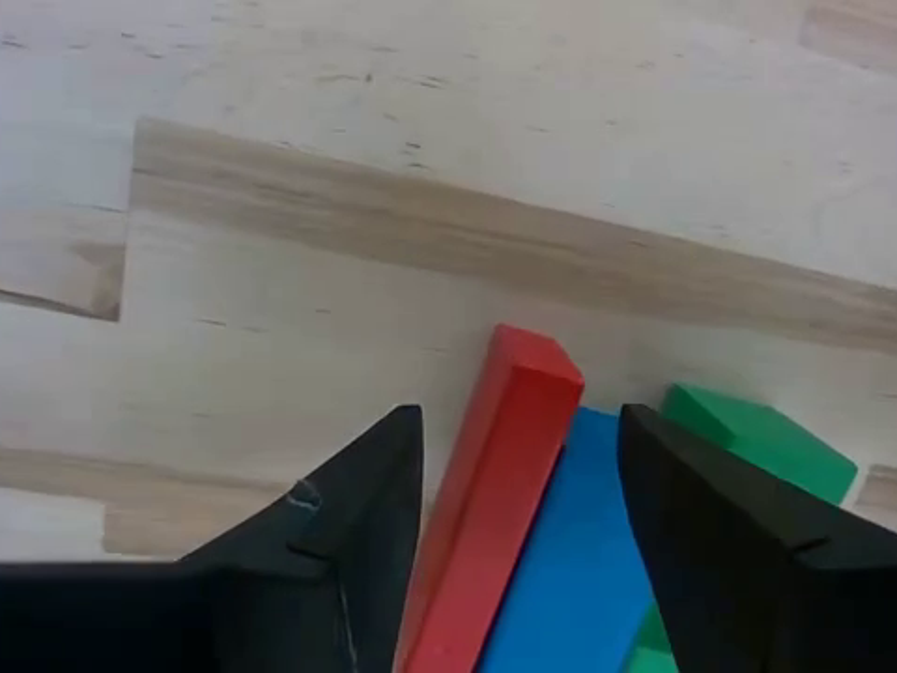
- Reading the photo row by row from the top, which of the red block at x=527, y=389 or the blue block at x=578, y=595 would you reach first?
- the red block
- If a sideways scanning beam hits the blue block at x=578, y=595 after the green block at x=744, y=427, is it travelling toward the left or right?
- left
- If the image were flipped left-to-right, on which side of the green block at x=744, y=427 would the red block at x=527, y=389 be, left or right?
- right
